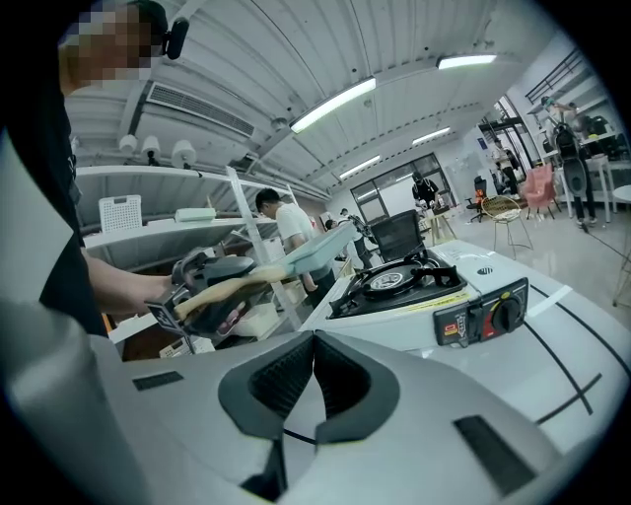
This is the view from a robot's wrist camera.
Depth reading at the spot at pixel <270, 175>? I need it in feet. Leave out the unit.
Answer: 7.9
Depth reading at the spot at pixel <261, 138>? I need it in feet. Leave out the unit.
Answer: 6.1
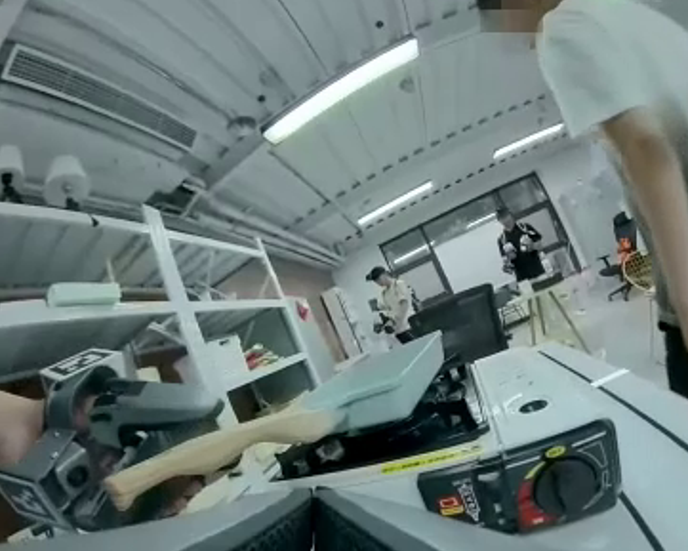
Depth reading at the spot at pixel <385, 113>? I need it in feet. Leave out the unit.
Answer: 9.3
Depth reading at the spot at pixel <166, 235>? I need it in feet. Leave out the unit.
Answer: 4.3
